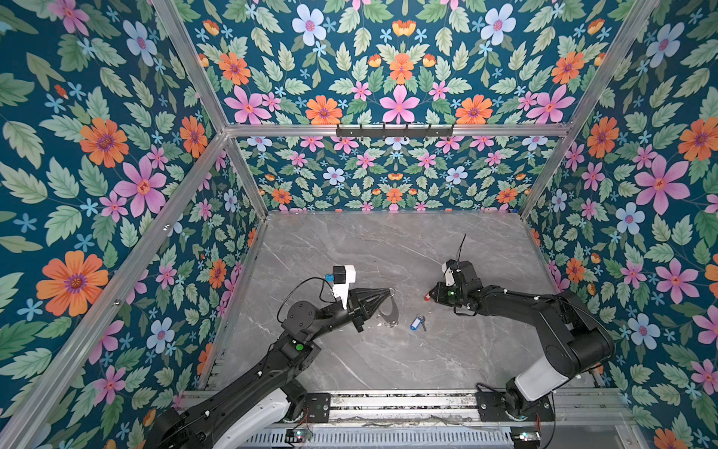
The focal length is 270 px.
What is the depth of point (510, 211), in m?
1.262
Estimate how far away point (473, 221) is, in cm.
120.8
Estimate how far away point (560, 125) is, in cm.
94.3
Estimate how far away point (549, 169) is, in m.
1.061
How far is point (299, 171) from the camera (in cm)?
110.0
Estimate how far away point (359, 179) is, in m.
1.134
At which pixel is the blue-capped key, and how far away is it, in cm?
(416, 321), 91.5 cm
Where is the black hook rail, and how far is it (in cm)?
(362, 133), 93.5 cm
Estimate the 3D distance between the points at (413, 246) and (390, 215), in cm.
19.6
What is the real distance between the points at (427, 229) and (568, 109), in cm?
63.3
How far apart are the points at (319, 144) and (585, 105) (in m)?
0.892
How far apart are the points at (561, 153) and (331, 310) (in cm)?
98.6
